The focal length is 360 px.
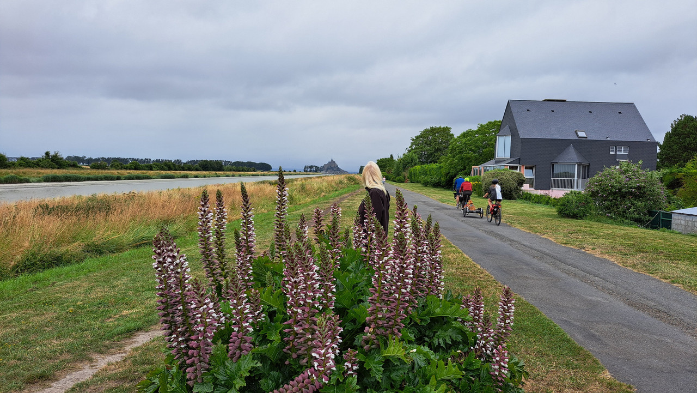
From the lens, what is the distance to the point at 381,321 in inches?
86.8

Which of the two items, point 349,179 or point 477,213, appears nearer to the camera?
point 477,213

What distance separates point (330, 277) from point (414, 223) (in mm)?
871

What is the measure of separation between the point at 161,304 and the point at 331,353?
1102 millimetres

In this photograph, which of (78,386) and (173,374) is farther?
(78,386)

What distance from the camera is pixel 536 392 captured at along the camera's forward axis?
12.2 feet

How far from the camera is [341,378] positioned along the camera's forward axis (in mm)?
1979

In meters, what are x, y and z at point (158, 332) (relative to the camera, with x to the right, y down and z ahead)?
(-2.72, 1.94, 5.11)

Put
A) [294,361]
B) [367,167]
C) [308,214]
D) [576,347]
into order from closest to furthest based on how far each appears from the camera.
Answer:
[294,361] < [576,347] < [367,167] < [308,214]

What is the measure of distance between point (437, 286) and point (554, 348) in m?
3.05

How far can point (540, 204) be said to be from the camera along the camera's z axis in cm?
2750

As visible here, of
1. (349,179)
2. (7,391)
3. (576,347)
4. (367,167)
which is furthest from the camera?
(349,179)

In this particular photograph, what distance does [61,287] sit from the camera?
23.4 feet

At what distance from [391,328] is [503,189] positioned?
31703 millimetres

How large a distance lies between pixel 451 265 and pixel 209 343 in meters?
7.10

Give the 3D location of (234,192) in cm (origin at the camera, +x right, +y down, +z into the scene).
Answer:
(-781, -30, 2459)

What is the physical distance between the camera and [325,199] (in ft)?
92.4

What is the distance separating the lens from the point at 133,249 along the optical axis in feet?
37.4

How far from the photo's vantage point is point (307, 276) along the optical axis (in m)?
2.08

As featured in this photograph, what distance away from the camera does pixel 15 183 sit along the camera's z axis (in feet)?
162

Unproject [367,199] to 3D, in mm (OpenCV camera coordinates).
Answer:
(183, 26, 3385)

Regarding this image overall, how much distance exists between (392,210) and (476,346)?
17.8 meters

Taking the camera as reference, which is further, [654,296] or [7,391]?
[654,296]
